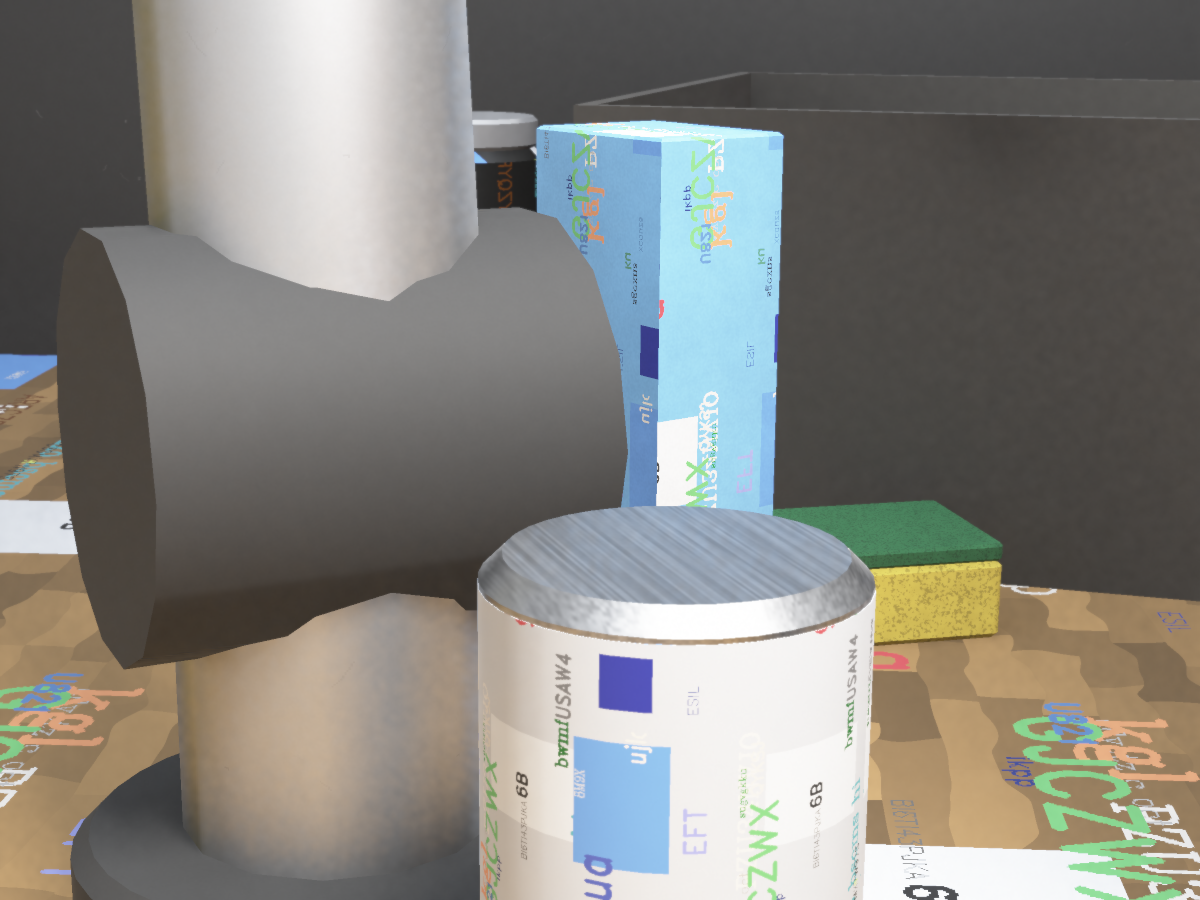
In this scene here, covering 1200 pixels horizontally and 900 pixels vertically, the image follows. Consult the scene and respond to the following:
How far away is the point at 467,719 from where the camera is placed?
0.409m

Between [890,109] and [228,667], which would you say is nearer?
[228,667]

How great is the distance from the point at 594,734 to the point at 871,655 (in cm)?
5.1

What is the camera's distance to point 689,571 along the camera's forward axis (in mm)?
312

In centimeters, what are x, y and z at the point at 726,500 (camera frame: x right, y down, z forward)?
(3.2, 1.3, 49.1)

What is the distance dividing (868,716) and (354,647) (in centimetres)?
11.5

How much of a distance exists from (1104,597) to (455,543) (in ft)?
1.251

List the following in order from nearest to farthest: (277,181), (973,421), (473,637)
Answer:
(277,181) < (473,637) < (973,421)

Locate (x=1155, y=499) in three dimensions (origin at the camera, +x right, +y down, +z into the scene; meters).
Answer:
(0.198, 0.018, 0.693)

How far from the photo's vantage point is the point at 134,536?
37.0 cm

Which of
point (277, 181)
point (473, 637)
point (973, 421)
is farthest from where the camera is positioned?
point (973, 421)

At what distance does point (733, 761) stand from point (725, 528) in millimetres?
52

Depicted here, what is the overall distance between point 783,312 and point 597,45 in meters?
0.551

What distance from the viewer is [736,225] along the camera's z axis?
18.73 inches

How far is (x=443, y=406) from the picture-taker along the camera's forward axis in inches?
14.77

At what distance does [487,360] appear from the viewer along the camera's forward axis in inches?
14.95

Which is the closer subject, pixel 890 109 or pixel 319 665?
pixel 319 665

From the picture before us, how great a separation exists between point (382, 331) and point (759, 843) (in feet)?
0.423

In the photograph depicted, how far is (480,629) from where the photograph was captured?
0.319 metres

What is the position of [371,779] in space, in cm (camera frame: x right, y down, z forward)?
(-4.6, 6.7, 39.5)

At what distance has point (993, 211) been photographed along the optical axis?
68.6cm

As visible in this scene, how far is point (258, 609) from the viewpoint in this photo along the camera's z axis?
1.230 ft

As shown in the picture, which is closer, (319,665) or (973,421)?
(319,665)
